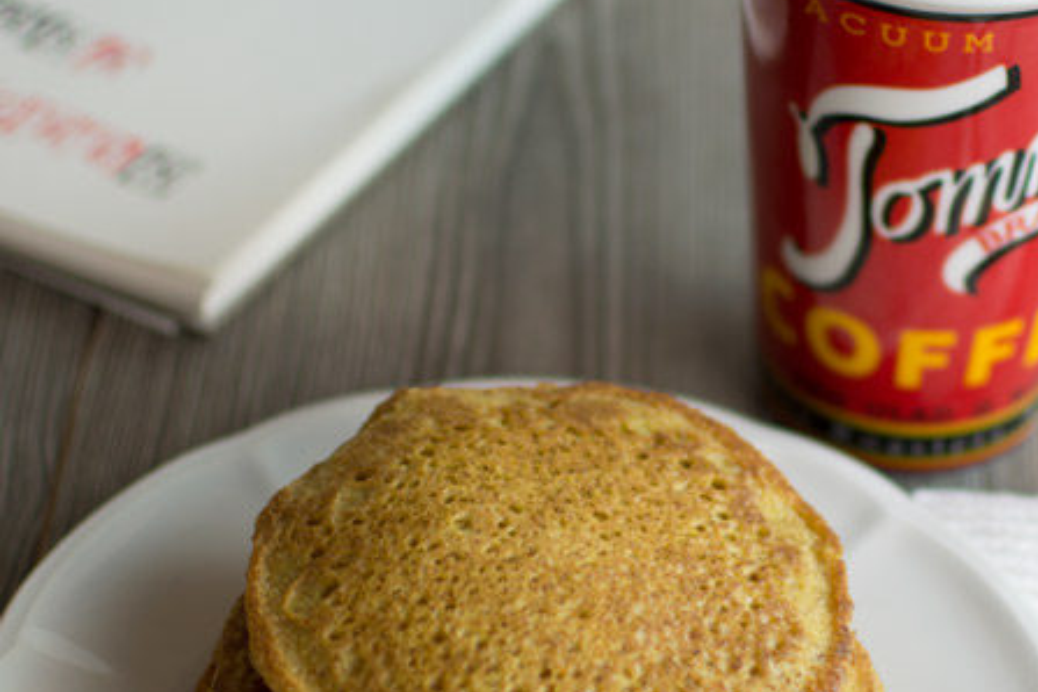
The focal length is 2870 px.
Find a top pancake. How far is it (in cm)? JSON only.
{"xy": [549, 609], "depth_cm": 49.3}
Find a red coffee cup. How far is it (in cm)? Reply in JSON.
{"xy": [936, 94], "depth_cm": 55.0}
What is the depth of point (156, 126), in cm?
68.1
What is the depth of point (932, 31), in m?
0.54
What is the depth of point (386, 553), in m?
0.50
